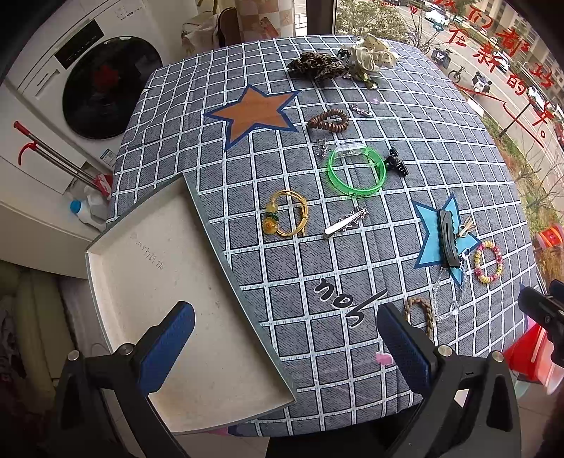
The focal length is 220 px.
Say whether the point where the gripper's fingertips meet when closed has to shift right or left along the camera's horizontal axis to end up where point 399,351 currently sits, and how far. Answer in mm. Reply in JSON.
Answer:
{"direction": "right", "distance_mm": 53}

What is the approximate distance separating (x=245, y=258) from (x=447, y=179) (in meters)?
0.315

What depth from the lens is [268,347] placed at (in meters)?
0.199

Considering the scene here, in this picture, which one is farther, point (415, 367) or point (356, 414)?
point (356, 414)

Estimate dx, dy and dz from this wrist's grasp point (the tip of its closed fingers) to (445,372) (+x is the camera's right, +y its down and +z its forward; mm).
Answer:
(58, 13, -80)

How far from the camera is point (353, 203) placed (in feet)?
0.835

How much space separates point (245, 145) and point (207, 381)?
0.318 metres

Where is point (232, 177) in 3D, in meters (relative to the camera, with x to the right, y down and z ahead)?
(-0.069, -0.083, 0.273)

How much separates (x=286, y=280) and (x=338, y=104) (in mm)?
284

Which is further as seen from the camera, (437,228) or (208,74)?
(208,74)

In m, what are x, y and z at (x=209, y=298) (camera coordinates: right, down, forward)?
(-0.086, 0.067, 0.234)

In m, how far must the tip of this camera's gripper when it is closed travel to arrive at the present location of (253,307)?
0.116

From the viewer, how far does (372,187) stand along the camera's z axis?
25.8 cm

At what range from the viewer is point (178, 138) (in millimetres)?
302

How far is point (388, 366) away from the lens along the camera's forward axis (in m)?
0.204

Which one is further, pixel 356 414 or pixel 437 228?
pixel 437 228

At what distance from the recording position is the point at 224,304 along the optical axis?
23.2cm

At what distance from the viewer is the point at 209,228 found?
24.1 centimetres

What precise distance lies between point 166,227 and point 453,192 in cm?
41.7

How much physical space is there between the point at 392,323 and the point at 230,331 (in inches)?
7.36

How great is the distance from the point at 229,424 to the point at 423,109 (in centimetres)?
56.7

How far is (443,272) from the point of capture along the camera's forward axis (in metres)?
0.224

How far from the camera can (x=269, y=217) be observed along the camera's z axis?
0.248m

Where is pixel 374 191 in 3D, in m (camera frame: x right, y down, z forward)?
(0.113, -0.062, 0.251)

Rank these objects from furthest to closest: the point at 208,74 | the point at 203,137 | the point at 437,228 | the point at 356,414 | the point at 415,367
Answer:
the point at 208,74, the point at 203,137, the point at 437,228, the point at 356,414, the point at 415,367

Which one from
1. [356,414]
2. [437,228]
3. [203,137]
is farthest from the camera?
[203,137]

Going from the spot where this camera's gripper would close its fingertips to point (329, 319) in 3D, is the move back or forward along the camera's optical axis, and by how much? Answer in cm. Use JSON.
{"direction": "forward", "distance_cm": 9.4}
